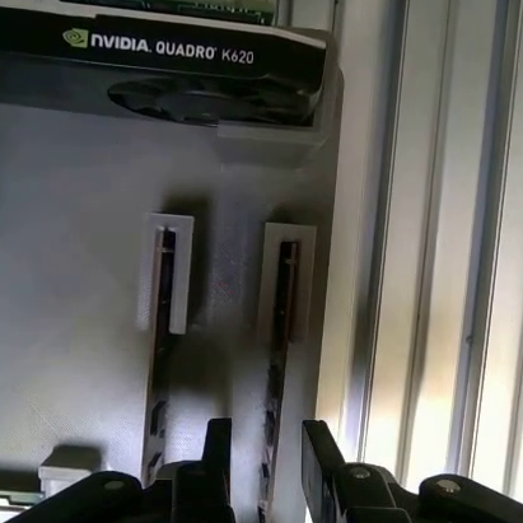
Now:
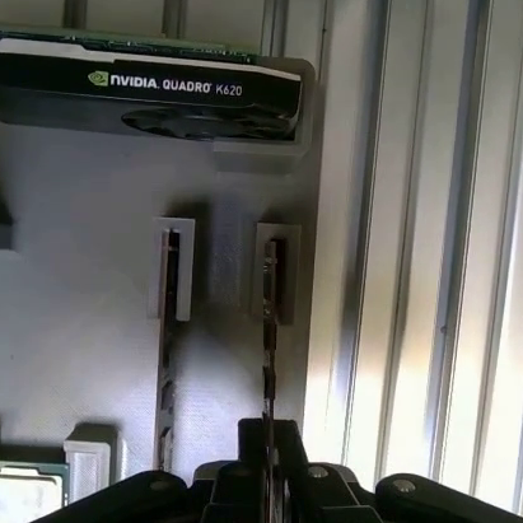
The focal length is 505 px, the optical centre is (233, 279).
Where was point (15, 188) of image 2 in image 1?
out of view
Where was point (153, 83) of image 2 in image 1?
[144, 45]
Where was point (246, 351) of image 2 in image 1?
[249, 371]
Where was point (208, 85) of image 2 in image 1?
[212, 50]
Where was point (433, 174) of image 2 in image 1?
[461, 171]
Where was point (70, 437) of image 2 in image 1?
[47, 461]
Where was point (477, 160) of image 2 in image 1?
[511, 156]
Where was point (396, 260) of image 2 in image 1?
[418, 266]
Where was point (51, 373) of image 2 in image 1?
[27, 388]
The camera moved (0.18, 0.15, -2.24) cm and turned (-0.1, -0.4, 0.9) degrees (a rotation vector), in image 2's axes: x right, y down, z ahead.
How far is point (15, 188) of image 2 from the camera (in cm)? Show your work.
Match in image 1: out of view, so can't triangulate
Depth ≈ 19.0 cm
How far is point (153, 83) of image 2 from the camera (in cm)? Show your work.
Match in image 1: (144, 45)
Lens distortion: small
Corrected for the turn = (144, 45) rotated by (0.1, 0.4, -0.9) degrees = (144, 46)
Parallax in y = 46 - 83 = -37 px
Pixels from centre = 46 - 279 = -233 px
Depth = (focal length × move down - pixels from centre × move ahead) / parallax = (505 × 0.15 - (-233) × (-2.24)) / (-37) = (75.75 - 521.92) / (-37) = -446.17 / (-37) = 12.1 cm
